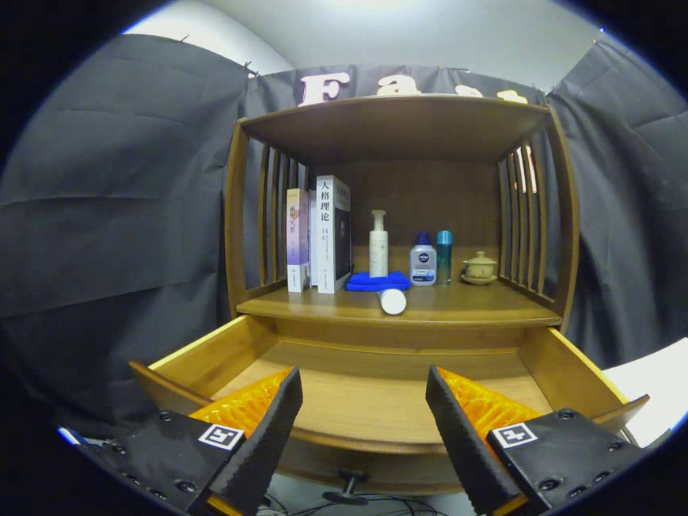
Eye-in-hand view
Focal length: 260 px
Q: Identify whichever of pixel (450, 104) and the brown wooden cabinet @ (401, 126) lies farther from the camera.
A: The brown wooden cabinet @ (401, 126)
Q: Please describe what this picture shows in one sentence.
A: The picture shows a wooden cabinet with an open, empty drawer and a shelf bearing books, bottles, a blue cloth and a small lidded cup, with the orange-padded jaws of a gripper in the foreground.
Q: Which of the two, the pulled-out drawer @ (374, 395) or the spot @ (488, 304), is further from the camera?
A: The spot @ (488, 304)
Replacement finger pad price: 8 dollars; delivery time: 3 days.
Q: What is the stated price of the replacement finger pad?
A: The stated price of the replacement finger pad is 8 dollars.
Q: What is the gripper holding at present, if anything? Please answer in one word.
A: Nothing
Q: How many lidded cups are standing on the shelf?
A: There is one lidded cup on the shelf.
